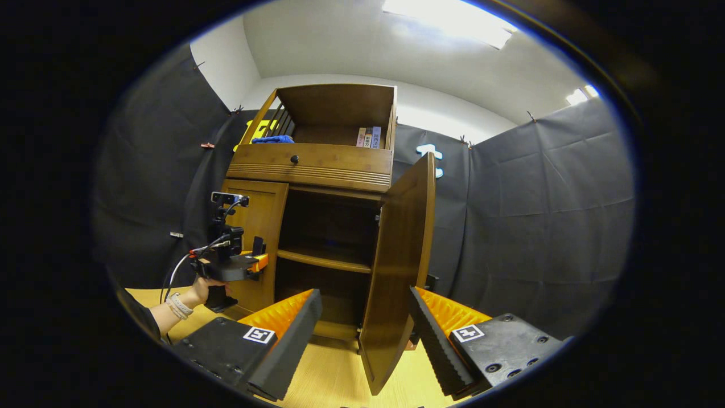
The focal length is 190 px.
Please compute the straight-line distance between the drawer near column 310, row 163 and the point at column 243, row 301. Give it in mm. 546
When you look at this photo, can you tell me which of the two, the point at column 303, row 90 or the drawer near column 310, row 163, is positioned farther away from the camera that took it? point at column 303, row 90
Which would the camera see as farther away: the point at column 476, row 237 or the point at column 243, row 301? point at column 476, row 237
